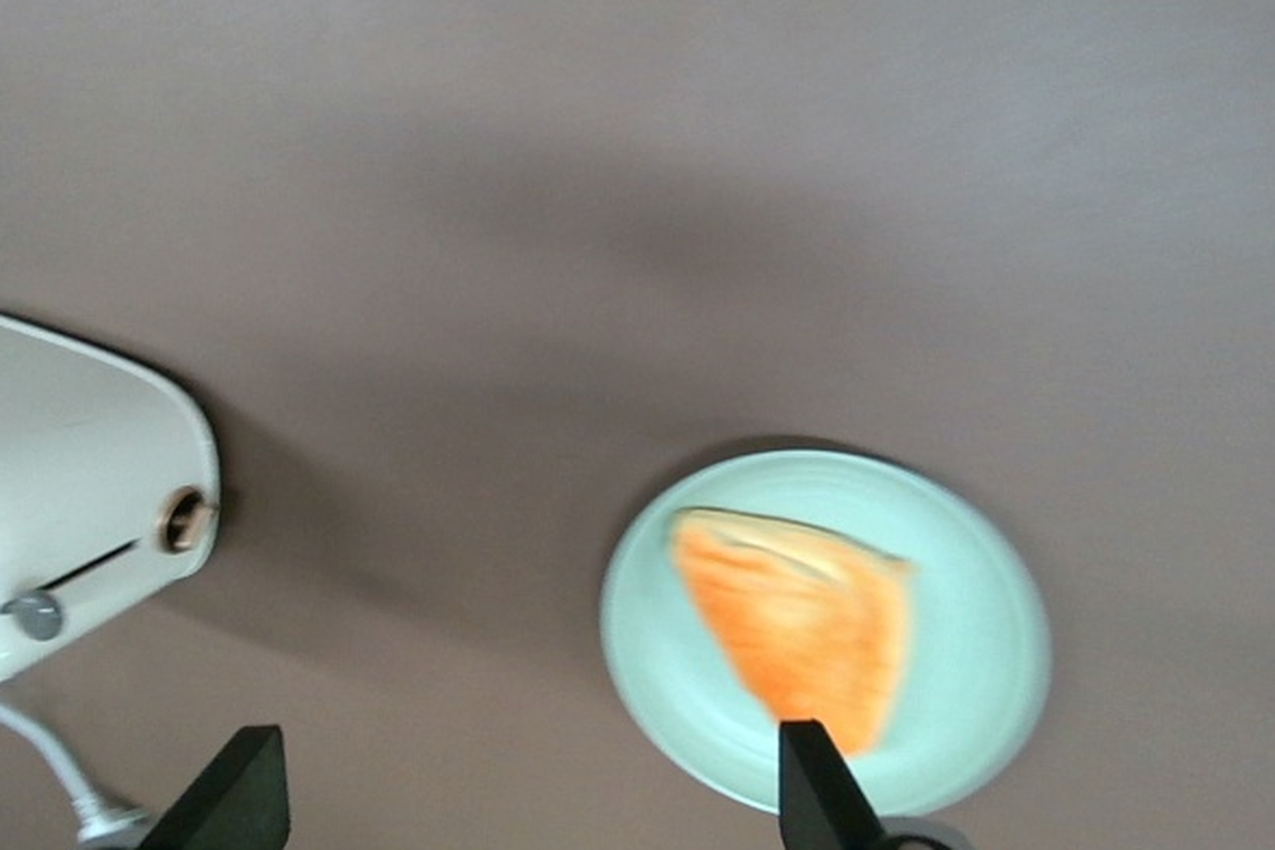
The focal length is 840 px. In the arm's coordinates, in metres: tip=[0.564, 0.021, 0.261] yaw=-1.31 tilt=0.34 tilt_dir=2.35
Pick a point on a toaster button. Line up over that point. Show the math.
Toaster button: at (33, 612)
Where the gripper would land: (736, 388)
Offset right in the picture ≈ -0.285 m
Offset up in the picture ≈ -0.082 m
Picture right, in the arm's axes = (cos(yaw), sin(yaw)) = (cos(-1.31), sin(-1.31)) = (0.258, -0.966)
Picture up, in the arm's axes = (-sin(yaw), cos(yaw)) = (0.966, 0.258)
Move = offset right · picture right + offset up · picture up = -0.285 · (0.258, -0.966) + (-0.082) · (0.966, 0.258) = (-0.153, 0.254) m
Target = tip + move = (0.564, 0.021) + (-0.153, 0.254) = (0.411, 0.275) m
Length of the move = √((-0.153)² + 0.254²) = 0.297 m
Lined up to begin with (within 0.02 m)? 0.297 ≥ 0.02, so no
